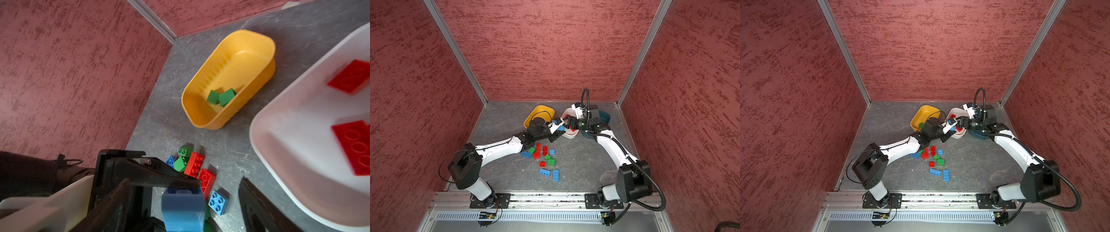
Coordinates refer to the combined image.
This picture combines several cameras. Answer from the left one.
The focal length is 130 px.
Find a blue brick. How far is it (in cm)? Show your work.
Location: (182, 209)
Edge pixels: (161, 209), (204, 209)
Apparent span = 204 − 161 = 43 px
Real span ≈ 3.1 cm
Distance = focal length × real span ÷ apparent span = 130 × 3.1 ÷ 43 = 9.4 cm
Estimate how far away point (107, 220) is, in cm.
7.0
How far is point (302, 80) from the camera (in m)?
0.207
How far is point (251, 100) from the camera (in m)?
0.319
